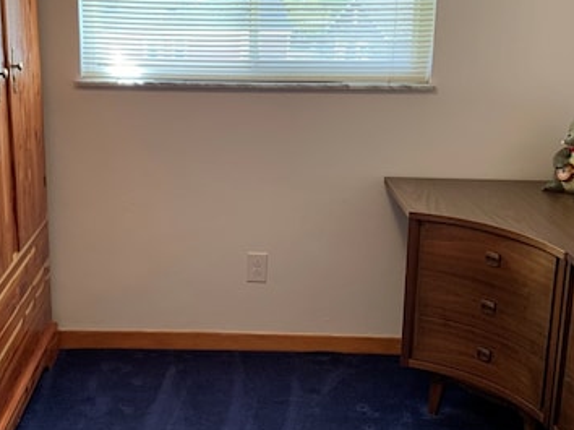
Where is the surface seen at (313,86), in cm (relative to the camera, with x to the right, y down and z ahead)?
(10, -47, 275)

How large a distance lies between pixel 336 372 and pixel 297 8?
1.38 meters

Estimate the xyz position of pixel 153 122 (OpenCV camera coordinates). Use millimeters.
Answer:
(-503, -347, 2769)

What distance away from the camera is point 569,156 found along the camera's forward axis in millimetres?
2674

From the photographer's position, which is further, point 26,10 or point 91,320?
point 91,320

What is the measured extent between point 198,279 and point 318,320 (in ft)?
1.67

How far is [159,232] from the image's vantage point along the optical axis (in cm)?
291

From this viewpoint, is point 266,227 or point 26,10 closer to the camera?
point 26,10

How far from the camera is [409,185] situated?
2.77m

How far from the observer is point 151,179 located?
2.84 m

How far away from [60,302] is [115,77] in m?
0.94

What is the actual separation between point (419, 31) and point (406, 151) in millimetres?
446

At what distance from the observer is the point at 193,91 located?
2737 mm

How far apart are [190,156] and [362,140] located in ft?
2.14

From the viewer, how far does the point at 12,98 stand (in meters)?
2.25

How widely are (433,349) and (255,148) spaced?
0.95m

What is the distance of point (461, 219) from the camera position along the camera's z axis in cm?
240

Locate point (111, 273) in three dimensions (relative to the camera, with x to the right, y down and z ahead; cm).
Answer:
(-70, 23, 295)

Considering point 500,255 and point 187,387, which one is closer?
point 500,255

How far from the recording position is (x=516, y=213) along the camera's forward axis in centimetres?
247

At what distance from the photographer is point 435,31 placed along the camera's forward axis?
2725mm
